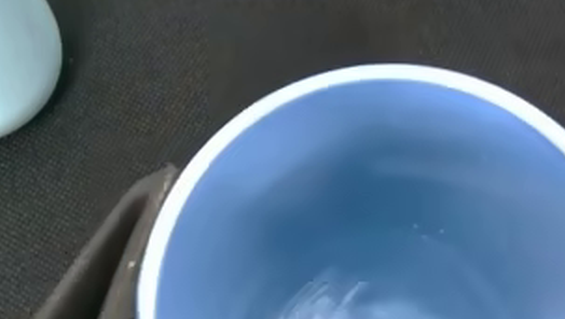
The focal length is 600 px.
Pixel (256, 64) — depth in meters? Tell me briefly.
That's 0.222 m.
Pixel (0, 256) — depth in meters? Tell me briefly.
That's 0.195 m.
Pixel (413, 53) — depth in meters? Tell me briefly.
That's 0.221 m.
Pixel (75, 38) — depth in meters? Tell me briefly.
That's 0.230 m.
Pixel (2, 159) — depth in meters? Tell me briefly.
That's 0.210 m.
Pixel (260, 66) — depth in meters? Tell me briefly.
That's 0.221 m.
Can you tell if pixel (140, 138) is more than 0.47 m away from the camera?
no
